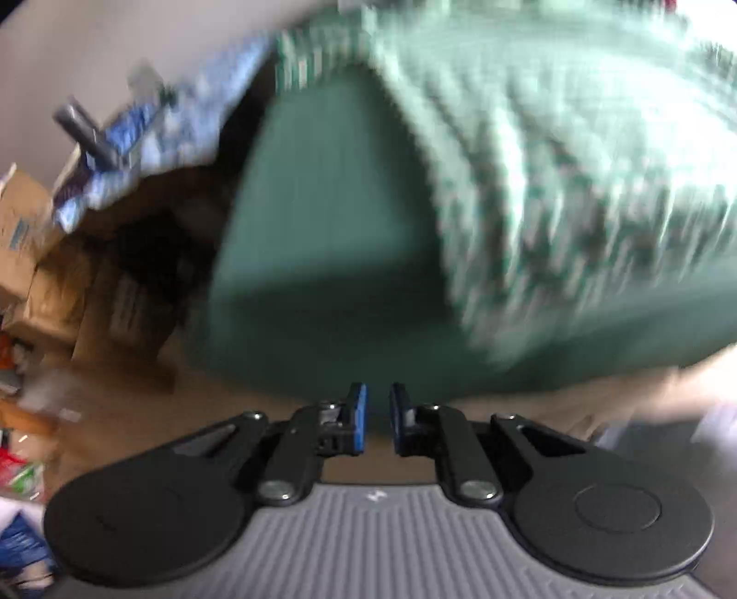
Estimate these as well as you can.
1. Point to a blue patterned cloth, then give the depth in m.
[152, 134], 0.459 meters
